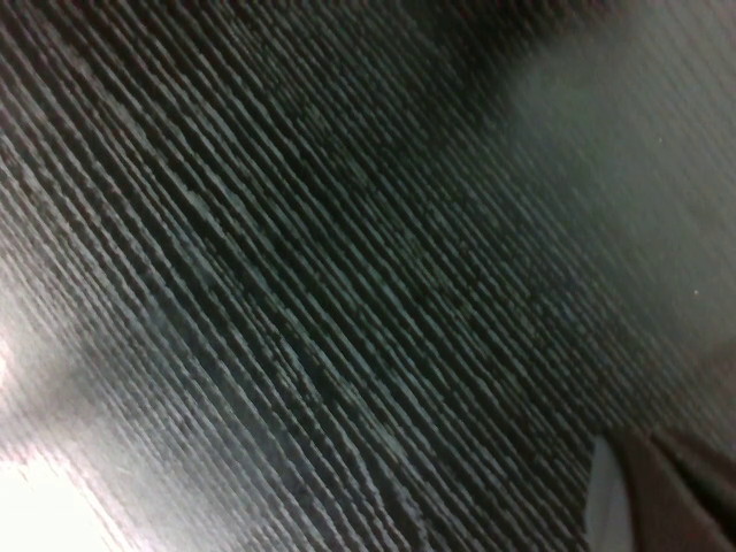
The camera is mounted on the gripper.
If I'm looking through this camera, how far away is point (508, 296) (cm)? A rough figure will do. 23 centimetres
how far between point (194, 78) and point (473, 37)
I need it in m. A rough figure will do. 0.09 metres
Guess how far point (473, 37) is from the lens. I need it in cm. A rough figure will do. 23 centimetres
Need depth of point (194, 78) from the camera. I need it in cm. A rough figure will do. 23 centimetres
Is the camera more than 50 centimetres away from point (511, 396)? no
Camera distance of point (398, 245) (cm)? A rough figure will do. 23 centimetres
